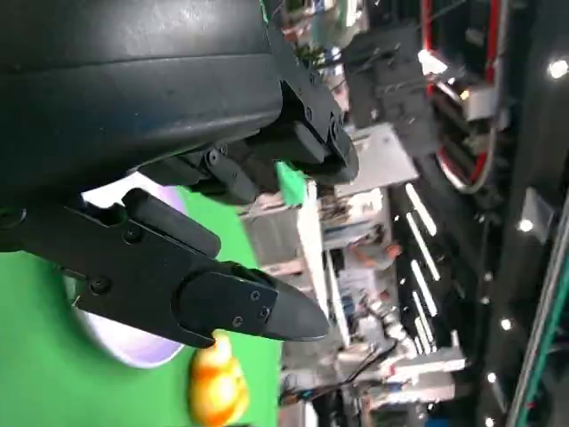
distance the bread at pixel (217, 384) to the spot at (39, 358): 0.21 m.
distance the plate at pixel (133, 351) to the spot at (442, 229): 5.46 m.
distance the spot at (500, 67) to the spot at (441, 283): 3.20 m.
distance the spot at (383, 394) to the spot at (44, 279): 3.31 m.
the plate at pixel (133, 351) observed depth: 0.29 m.
